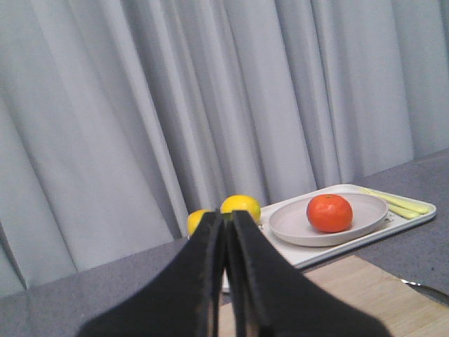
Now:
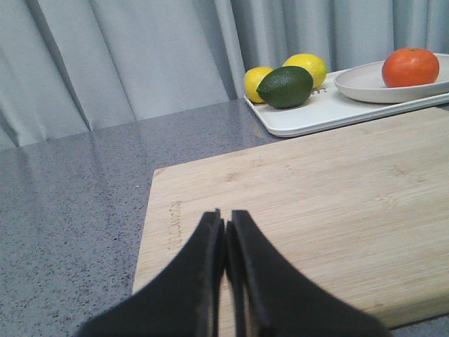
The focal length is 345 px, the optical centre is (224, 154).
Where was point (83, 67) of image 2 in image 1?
[23, 225]
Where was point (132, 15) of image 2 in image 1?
[76, 171]
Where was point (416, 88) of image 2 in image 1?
[336, 235]
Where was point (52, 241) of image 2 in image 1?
out of view
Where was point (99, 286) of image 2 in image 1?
out of view
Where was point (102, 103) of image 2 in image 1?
[40, 259]
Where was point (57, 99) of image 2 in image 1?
out of view
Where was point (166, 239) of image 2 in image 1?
out of view
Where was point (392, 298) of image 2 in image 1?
out of view
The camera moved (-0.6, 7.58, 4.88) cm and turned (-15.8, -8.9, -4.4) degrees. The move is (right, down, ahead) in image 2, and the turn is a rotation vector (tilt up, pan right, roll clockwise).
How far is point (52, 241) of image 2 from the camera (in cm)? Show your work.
Same point in image 1: out of view, so can't triangulate
Depth by eye ≈ 31.2 cm
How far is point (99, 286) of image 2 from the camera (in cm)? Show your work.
Same point in image 1: out of view, so can't triangulate
Depth by eye ≈ 24.3 cm
